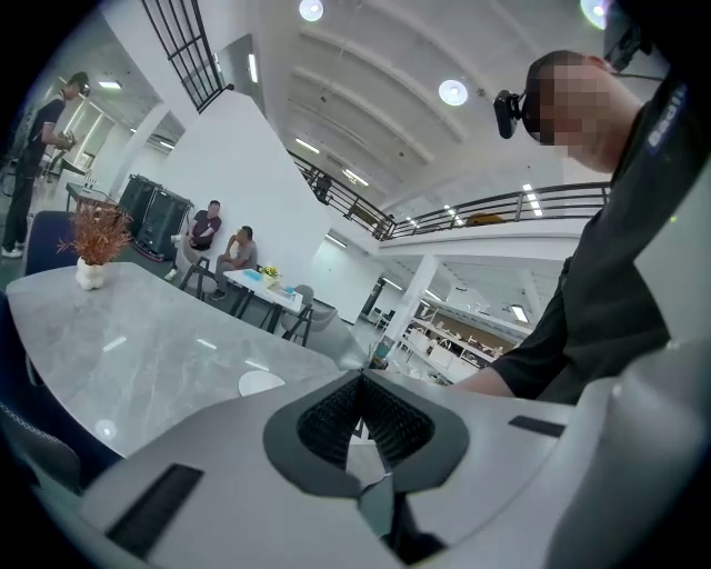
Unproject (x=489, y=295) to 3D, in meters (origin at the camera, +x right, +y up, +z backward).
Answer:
(3.256, -0.225, -3.528)

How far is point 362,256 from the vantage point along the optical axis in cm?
590.8

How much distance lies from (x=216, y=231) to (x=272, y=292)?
6.634ft

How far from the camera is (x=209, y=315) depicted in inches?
21.26

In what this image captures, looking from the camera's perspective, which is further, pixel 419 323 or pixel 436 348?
pixel 419 323

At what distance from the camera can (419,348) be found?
97.61 inches

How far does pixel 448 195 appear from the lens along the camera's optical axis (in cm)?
479.9

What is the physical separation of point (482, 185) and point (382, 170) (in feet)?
11.844

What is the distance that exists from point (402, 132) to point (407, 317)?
533.8 centimetres

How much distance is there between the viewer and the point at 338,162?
224.98 inches

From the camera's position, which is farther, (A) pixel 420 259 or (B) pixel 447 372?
(A) pixel 420 259

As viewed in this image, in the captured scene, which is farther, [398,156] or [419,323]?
[398,156]

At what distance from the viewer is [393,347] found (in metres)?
2.955

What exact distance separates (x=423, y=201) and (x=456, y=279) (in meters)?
3.413

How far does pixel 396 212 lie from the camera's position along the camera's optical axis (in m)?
5.989

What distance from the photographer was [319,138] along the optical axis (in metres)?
4.973

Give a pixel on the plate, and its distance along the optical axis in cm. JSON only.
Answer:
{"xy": [262, 382], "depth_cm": 41.6}

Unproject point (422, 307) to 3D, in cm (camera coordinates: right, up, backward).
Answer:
(131.6, -43.3, -326.0)
